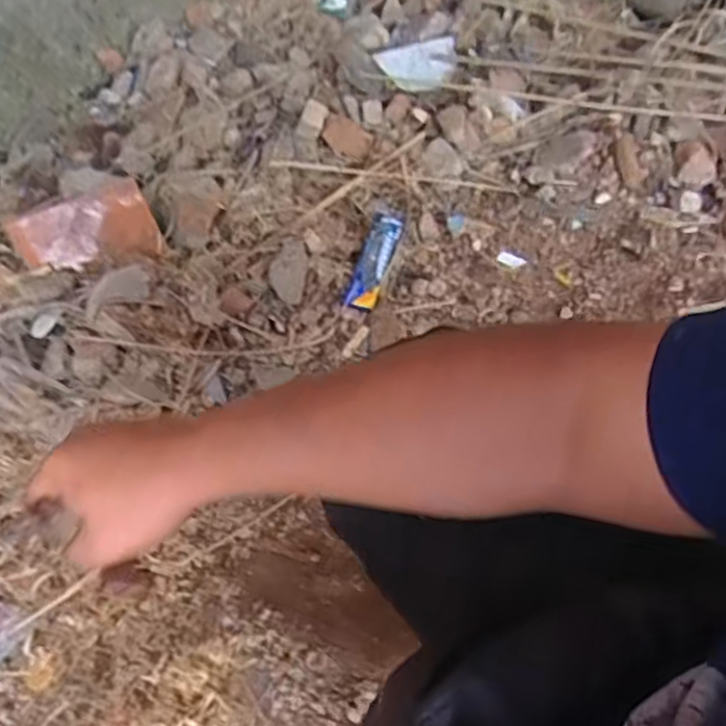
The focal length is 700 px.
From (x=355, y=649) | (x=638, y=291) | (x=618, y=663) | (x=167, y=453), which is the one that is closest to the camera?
(x=618, y=663)

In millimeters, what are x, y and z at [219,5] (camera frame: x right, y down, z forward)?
(-312, -774, 1508)

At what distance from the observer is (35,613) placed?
0.818 metres

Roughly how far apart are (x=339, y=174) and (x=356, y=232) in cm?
12.5

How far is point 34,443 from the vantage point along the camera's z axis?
912 millimetres

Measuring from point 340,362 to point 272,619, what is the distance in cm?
36.4

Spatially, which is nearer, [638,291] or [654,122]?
[638,291]

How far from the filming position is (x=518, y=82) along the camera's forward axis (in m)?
1.248

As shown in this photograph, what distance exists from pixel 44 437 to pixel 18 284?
0.866ft

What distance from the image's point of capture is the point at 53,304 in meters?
1.005

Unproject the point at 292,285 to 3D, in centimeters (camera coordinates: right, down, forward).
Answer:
(-10.7, -11.7, 105.3)

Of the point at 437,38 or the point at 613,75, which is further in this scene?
the point at 437,38

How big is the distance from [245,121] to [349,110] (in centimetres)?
20.1

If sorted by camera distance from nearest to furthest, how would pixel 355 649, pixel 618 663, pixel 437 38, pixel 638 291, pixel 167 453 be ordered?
pixel 618 663 < pixel 167 453 < pixel 355 649 < pixel 638 291 < pixel 437 38

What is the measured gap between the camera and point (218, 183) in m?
1.137

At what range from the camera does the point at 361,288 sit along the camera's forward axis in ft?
3.345

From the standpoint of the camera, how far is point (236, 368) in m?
0.983

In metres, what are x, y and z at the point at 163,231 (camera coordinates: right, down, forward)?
(-0.313, -0.206, 1.092)

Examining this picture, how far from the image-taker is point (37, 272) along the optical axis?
1.058m

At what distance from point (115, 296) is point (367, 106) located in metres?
0.573

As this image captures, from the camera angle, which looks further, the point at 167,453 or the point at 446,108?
the point at 446,108

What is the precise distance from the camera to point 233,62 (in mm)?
1409

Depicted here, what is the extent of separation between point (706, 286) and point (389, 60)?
29.28 inches
